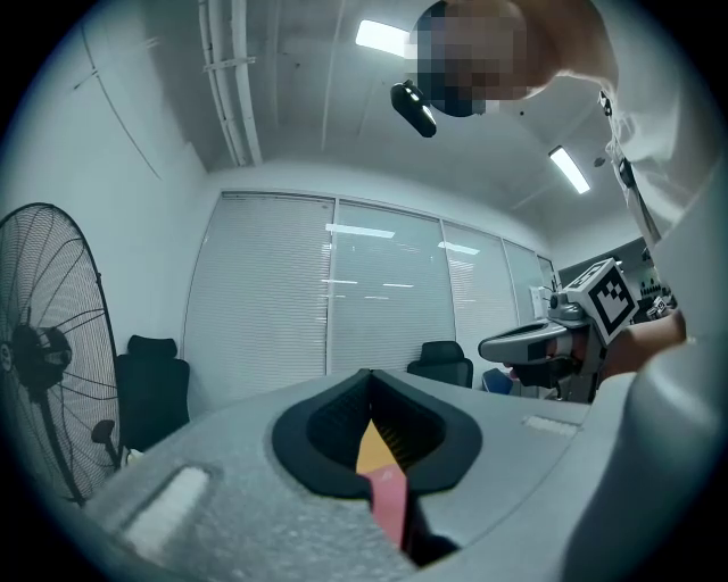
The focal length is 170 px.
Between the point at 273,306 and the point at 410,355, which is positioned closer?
the point at 273,306

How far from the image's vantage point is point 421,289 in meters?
1.430

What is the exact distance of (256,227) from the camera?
1.211m

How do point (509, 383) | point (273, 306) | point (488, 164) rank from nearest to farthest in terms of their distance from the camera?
point (273, 306) < point (509, 383) < point (488, 164)

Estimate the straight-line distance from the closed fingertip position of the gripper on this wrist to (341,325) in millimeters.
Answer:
1124

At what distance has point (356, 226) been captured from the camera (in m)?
1.421

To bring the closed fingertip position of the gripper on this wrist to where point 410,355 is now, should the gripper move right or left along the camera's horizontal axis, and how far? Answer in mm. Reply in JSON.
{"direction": "right", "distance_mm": 345}

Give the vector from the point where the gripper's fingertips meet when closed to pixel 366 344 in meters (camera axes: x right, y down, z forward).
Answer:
(0.008, 0.356, 1.100)

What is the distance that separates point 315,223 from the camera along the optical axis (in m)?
1.344

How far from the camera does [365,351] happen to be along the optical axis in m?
1.196

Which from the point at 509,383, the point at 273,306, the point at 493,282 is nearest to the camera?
the point at 273,306

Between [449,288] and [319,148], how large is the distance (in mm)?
2005

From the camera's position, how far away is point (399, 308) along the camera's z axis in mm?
1339

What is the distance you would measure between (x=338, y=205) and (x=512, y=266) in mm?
2307

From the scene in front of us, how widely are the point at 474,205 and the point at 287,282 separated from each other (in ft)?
7.989

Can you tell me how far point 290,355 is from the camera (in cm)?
106.8

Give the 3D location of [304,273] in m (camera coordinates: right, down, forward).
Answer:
(-0.445, -0.113, 1.225)

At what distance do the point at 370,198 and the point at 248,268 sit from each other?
1225mm

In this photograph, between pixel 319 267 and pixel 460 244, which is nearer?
pixel 319 267

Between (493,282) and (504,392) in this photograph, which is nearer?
(504,392)

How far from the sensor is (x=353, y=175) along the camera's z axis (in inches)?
61.06

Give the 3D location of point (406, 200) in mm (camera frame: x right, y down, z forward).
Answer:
(432, -910, 1635)

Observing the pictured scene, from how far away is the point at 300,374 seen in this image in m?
1.052

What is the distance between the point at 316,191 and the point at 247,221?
652mm

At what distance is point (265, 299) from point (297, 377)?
58.4 cm

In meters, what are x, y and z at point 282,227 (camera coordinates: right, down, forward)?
(-0.658, -0.489, 1.264)

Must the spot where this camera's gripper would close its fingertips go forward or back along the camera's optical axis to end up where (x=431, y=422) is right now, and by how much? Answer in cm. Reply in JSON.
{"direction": "back", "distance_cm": 5.2}
